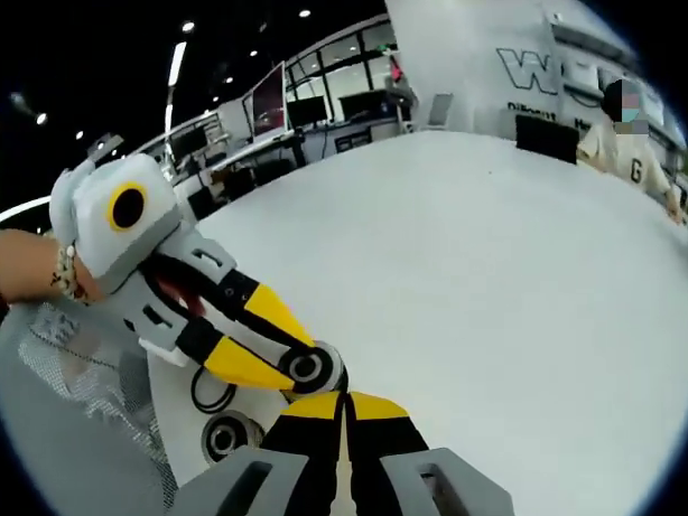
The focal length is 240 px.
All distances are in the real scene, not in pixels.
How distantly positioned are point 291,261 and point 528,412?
0.254 metres

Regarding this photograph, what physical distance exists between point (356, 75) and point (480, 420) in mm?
4077

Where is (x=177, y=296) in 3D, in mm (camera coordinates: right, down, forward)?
(-130, 27, 151)

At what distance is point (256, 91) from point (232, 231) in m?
0.682

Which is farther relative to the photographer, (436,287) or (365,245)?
(365,245)

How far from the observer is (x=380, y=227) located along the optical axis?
0.277 meters

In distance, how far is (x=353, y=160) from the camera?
0.616m

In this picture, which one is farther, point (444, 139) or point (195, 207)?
point (195, 207)

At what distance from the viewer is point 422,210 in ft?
0.959

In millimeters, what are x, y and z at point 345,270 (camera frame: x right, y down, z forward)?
(2, 12, 225)

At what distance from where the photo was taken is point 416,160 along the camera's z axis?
51.0cm

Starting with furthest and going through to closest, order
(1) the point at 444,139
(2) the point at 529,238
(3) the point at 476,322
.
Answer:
(1) the point at 444,139, (2) the point at 529,238, (3) the point at 476,322

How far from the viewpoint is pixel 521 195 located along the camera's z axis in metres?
0.290

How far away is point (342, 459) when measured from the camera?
9.3 centimetres

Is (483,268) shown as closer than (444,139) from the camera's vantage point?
Yes

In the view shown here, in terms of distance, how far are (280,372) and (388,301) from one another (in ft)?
0.323

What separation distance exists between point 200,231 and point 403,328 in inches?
18.78

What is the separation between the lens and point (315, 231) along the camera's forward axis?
304 millimetres

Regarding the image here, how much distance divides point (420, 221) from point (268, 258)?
0.618 ft

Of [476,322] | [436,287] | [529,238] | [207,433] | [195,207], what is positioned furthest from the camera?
[195,207]

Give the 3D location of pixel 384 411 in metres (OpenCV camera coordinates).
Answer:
(0.016, 0.060, 0.079)

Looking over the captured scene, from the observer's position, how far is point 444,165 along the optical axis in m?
0.454

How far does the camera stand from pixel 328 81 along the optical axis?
3191 mm
